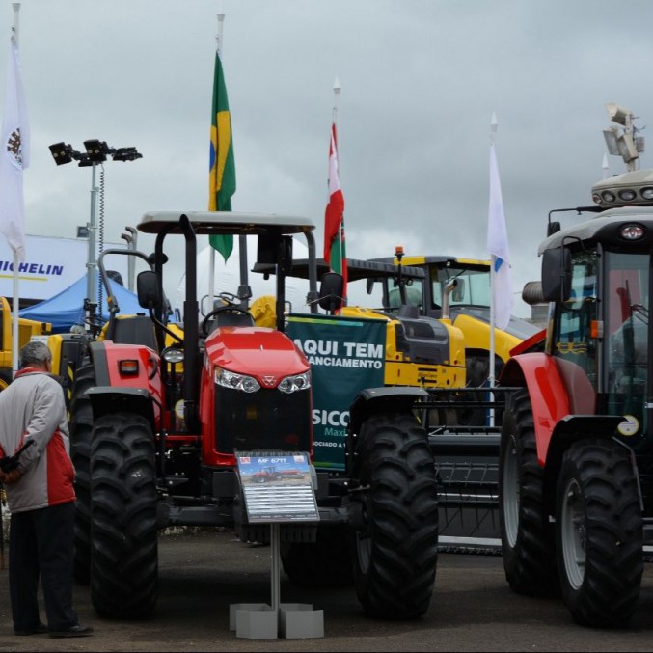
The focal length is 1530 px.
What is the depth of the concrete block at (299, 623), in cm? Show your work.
Edge pixels: (280, 621), (323, 621)
True span ≈ 24.3 cm
Span in pixels = 323 - 280 = 43 px
Distance = focal length × true span / span in pixels = 1530 × 24.3 / 43 = 864.6 cm
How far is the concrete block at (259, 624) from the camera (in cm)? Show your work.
Edge pixels: (235, 621), (278, 621)
True span ≈ 23.8 cm
Span in pixels = 278 - 235 = 43 px
Distance = focal length × true span / span in pixels = 1530 × 23.8 / 43 = 846.8 cm
